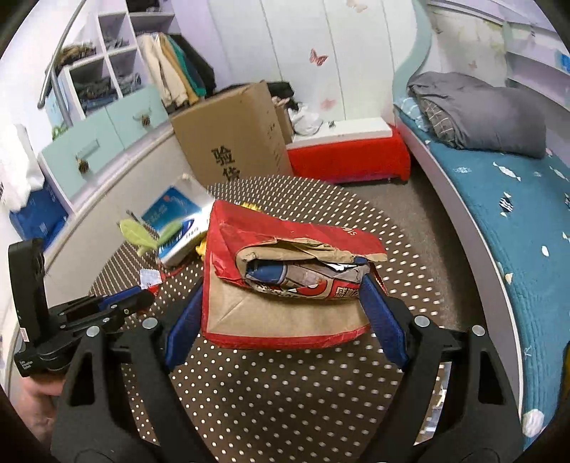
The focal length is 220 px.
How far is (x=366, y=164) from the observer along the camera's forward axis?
129.8cm

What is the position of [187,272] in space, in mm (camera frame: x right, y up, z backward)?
(-135, -73, -276)

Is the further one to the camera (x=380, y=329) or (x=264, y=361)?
(x=264, y=361)

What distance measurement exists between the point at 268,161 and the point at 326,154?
1.468ft

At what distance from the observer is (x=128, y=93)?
0.762 metres

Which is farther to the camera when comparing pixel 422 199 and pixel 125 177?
pixel 422 199

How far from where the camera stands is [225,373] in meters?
0.164

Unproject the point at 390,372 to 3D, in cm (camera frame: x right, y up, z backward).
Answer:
(8.5, -12.4, -13.1)

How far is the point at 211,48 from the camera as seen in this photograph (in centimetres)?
111.8

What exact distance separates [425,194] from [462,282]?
2.205 ft

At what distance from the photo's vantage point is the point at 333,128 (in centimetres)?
135.8

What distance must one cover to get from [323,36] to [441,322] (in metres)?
1.591

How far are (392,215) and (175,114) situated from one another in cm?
140.9

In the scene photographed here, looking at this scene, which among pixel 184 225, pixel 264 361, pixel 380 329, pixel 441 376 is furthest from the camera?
pixel 184 225

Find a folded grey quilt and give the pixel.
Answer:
(480, 114)

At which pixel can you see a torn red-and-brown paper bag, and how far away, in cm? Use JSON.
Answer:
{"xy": [285, 278], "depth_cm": 9.4}

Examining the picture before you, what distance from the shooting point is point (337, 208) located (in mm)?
295

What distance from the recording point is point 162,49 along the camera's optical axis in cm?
81.5

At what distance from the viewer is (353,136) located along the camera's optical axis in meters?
1.245

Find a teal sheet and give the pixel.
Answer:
(499, 221)
